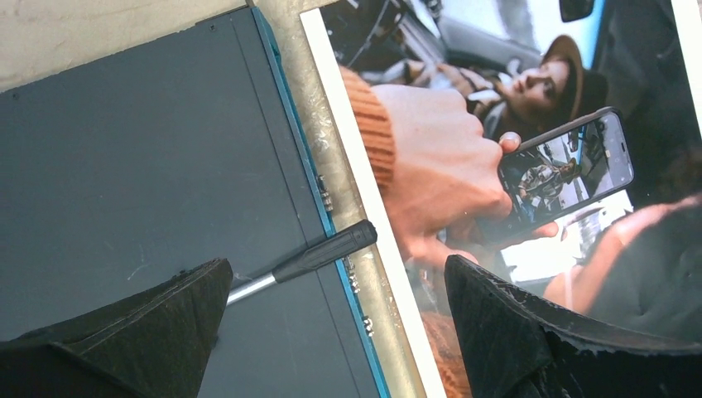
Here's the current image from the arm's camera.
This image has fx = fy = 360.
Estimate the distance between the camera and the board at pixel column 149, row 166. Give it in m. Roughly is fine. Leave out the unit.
0.26
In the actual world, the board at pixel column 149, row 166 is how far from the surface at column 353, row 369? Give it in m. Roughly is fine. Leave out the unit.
0.22
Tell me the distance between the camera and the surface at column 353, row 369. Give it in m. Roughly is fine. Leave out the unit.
0.28
